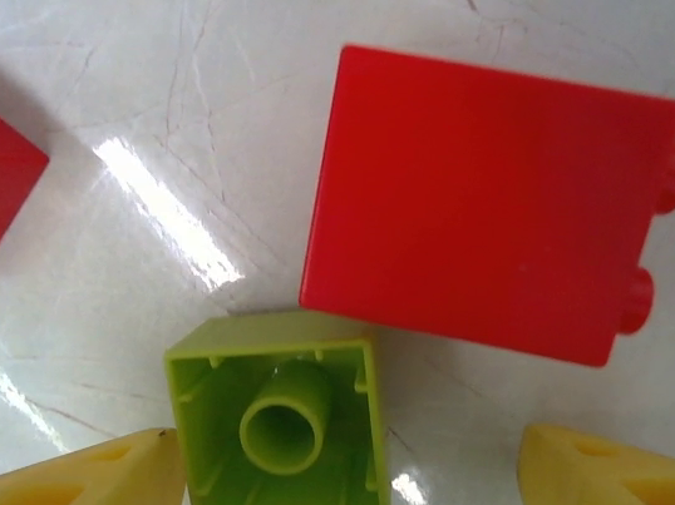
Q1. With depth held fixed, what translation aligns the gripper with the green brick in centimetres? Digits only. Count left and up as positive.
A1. 1, 2

